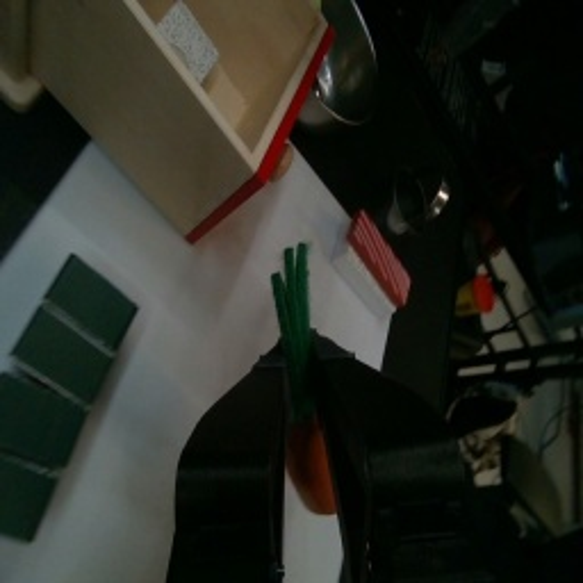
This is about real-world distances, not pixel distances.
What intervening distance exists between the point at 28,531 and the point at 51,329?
0.062m

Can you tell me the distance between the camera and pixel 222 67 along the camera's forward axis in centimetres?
27.0

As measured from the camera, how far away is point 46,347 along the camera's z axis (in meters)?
0.155

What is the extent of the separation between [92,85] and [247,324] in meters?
0.142

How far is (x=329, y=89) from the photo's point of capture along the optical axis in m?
0.337

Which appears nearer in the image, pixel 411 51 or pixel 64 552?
pixel 64 552

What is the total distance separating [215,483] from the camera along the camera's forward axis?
0.070 metres

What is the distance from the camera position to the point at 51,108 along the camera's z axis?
202 millimetres

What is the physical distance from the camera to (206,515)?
0.228 feet

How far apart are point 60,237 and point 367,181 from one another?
0.270 m

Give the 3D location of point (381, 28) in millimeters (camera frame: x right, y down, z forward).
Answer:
(104, -233, 414)

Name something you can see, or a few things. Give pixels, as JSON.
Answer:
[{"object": "toy carrot", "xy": [308, 458]}, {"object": "stems", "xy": [294, 308]}]

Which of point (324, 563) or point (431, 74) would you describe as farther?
point (431, 74)

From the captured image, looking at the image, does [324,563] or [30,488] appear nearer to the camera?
[30,488]

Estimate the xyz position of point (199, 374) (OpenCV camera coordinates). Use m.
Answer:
(-0.061, 0.039, 0.233)

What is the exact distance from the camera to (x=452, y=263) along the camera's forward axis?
0.438 meters

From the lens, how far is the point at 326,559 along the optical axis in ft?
0.887

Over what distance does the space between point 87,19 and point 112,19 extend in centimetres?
1.5
